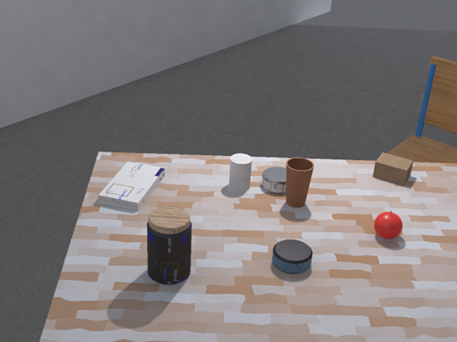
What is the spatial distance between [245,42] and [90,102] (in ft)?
5.68

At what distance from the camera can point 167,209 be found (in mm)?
1338

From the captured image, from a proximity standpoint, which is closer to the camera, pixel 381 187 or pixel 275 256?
pixel 275 256

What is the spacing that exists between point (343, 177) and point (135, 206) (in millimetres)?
568

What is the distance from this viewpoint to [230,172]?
167.4cm

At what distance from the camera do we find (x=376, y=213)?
1.63m

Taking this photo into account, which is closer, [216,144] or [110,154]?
[110,154]

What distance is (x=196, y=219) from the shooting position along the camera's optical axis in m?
1.56

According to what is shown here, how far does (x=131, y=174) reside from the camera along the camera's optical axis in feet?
5.52

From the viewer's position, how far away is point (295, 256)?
1.40 meters

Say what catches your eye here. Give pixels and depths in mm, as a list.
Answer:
- cup (298, 181): 1584 mm

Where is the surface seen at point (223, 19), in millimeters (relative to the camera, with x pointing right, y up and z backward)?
(-43, 1211, -5292)

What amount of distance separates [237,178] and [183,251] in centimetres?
38.9

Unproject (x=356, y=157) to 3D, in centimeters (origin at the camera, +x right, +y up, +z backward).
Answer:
(75.4, 8.2, -390.2)

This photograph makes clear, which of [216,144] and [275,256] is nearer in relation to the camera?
[275,256]

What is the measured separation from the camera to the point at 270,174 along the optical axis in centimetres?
169.4

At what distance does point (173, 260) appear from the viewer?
1.31 metres

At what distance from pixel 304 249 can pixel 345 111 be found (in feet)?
10.36
